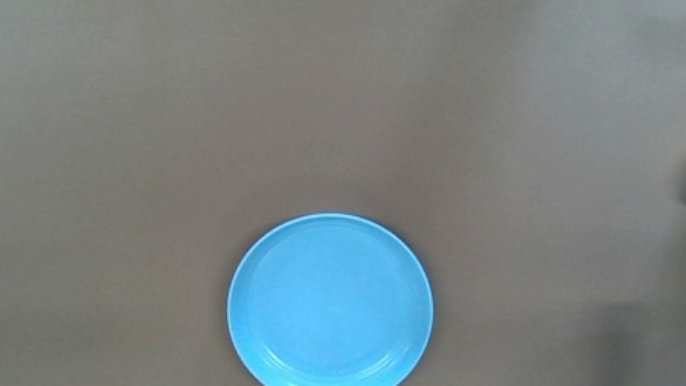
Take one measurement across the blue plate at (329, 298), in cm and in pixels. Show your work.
Real size ≈ 20.0 cm
Edge pixels: (227, 311), (432, 311)
Size in pixels = 432 - 227 = 205 px
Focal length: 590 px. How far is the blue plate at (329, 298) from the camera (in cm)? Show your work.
Depth = focal length × real size / size in pixels = 590 × 20.0 / 205 = 57.6 cm
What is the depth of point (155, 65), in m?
0.553
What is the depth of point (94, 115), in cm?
56.4
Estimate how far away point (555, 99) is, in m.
0.543
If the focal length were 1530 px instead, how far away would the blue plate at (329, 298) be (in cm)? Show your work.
Depth = focal length × real size / size in pixels = 1530 × 20.0 / 205 = 149.3 cm
